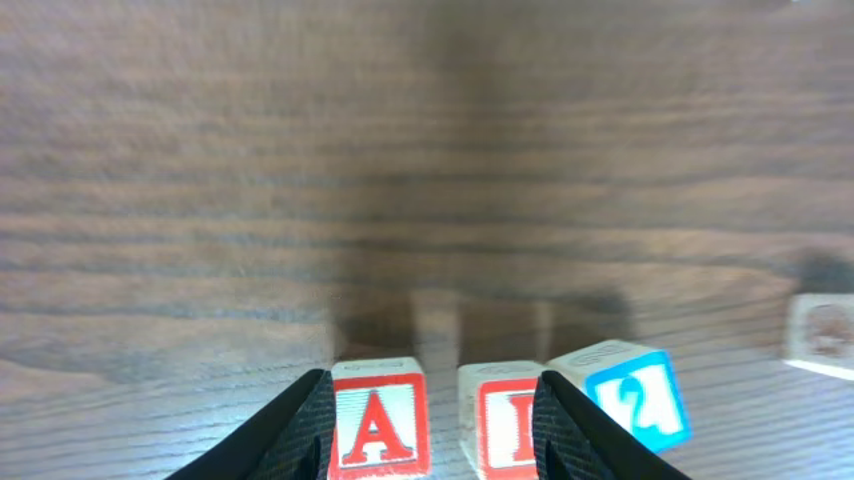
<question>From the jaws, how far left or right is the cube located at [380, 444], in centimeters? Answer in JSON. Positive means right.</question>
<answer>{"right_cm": -1.3}</answer>
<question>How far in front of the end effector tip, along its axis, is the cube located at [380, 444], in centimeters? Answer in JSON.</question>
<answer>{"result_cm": 1.5}</answer>
